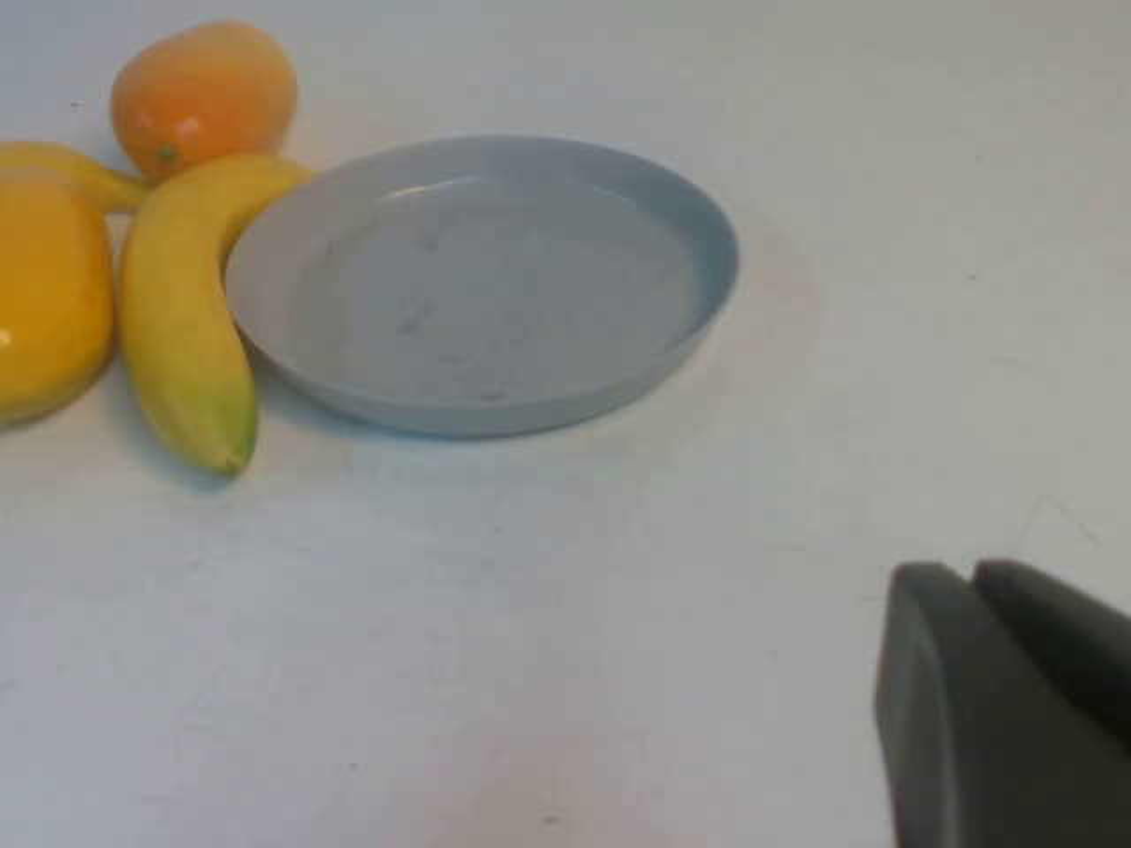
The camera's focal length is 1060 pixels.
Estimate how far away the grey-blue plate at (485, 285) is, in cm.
34.5
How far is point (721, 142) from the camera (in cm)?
46.4
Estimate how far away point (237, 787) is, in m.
0.234
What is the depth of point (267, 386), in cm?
33.8
